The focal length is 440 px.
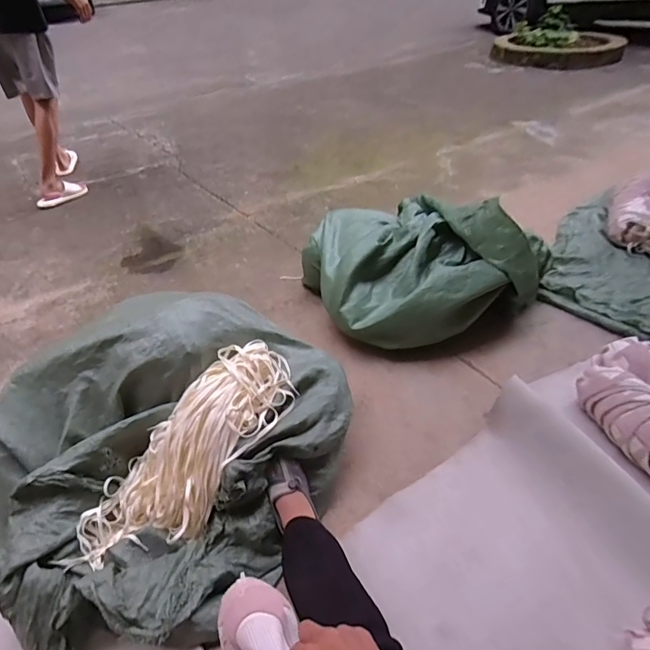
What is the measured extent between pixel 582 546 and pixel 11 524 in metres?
1.12

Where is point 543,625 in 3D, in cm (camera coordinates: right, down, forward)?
(38.1, 54.5, 85.6)

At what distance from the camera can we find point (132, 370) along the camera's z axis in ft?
2.80

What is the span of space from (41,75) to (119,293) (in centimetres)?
129.8

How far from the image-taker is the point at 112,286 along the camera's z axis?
1608mm

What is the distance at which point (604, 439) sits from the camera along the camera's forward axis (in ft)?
3.82

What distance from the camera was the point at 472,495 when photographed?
1.02 meters

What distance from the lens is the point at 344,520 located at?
37.18 inches

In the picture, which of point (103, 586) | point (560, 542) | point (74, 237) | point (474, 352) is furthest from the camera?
point (74, 237)

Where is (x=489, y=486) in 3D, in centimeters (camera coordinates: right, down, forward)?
(34.5, 35.7, 102.6)

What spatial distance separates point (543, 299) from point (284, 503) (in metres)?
1.22

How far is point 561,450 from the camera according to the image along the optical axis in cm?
103.6

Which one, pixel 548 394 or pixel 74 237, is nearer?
pixel 548 394

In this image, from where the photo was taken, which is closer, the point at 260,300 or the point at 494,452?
the point at 494,452

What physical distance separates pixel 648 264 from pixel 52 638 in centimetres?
213.4

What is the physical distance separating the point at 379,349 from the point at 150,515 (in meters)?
0.79

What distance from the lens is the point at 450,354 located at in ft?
4.45

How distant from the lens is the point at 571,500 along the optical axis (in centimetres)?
98.9

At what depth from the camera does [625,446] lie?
1129 mm

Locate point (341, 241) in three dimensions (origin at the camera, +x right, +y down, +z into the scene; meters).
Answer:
(0.034, -0.271, 1.453)

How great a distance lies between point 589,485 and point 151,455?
0.91m

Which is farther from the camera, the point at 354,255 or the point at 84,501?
the point at 354,255

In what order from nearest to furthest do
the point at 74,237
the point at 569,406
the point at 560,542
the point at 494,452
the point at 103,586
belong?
1. the point at 103,586
2. the point at 560,542
3. the point at 494,452
4. the point at 569,406
5. the point at 74,237
